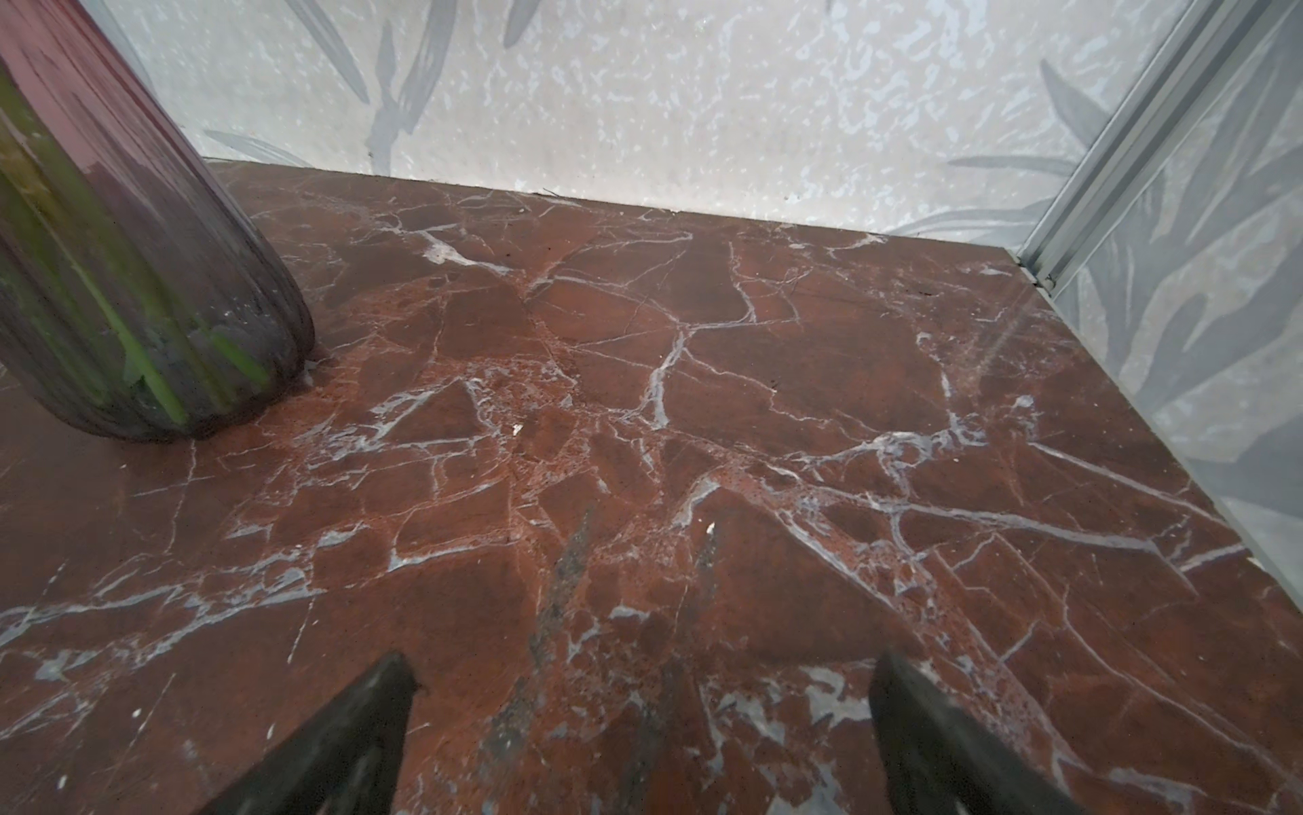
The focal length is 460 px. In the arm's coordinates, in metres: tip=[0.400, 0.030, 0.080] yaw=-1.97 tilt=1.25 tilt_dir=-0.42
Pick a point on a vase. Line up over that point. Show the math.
Vase: pixel (156, 320)
Where the gripper would land: (626, 752)
Offset right in the picture: about -0.191 m
Offset up in the picture: about 0.117 m
Picture right, in the arm's axes = (cos(yaw), sin(yaw)) = (cos(-1.97), sin(-1.97)) = (-0.389, -0.921)
Picture up, in the arm's axes = (-sin(yaw), cos(yaw)) = (0.921, -0.389)
Move = offset right * picture right + offset up * picture up = -0.191 * (-0.389, -0.921) + 0.117 * (0.921, -0.389) = (0.182, 0.130) m
Target = tip + move = (0.400, 0.030) + (0.182, 0.130) = (0.582, 0.160) m
Length of the move = sqrt(0.182^2 + 0.130^2) = 0.224 m
Lined up to begin with (within 0.02 m)? 0.224 >= 0.02, so no
